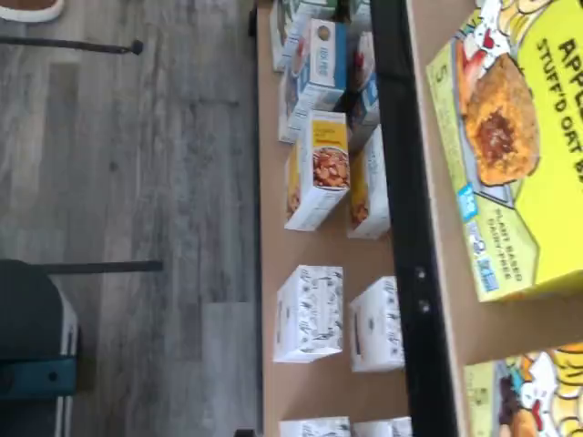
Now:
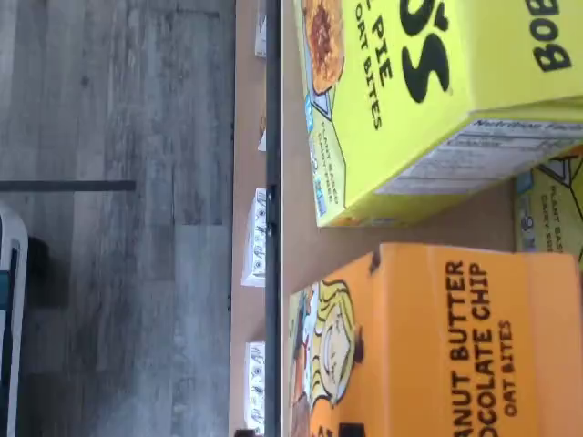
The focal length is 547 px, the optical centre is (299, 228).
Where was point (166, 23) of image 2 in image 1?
[190, 112]
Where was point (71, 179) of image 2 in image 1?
[99, 261]
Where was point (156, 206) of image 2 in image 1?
[183, 285]
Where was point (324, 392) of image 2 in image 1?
out of view
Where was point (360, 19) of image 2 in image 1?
[569, 129]
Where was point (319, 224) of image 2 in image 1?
[482, 299]
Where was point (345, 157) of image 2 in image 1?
[538, 239]
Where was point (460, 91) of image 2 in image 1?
out of view
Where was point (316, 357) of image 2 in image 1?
[572, 417]
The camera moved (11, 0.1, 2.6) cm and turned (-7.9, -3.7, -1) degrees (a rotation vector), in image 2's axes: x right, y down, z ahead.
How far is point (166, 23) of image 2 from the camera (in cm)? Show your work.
Match in image 1: (190, 112)
Lens distortion: small
Without the rotation = (190, 112) rotated by (7.9, 3.7, 1) degrees = (226, 30)
Disparity in x = 226 − 166 = 60 px
Pixels from centre = 226 − 299 = -73 px
Depth = (focal length × move right − pixels from centre × move ahead) / disparity = (547 × 11 − (-73) × 2.6) / 60 = (6017 − (-189.8)) / 60 = 6206.8 / 60 = 103.4 cm
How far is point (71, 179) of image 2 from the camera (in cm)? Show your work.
Match in image 1: (99, 261)
Lens distortion: small
Without the rotation = (99, 261) rotated by (7.9, 3.7, 1) degrees = (138, 182)
Disparity in x = 138 − 71 = 67 px
Pixels from centre = 138 − 299 = -161 px
Depth = (focal length × move right − pixels from centre × move ahead) / disparity = (547 × 11 − (-161) × 2.6) / 67 = (6017 − (-418.6)) / 67 = 6435.6 / 67 = 96.1 cm
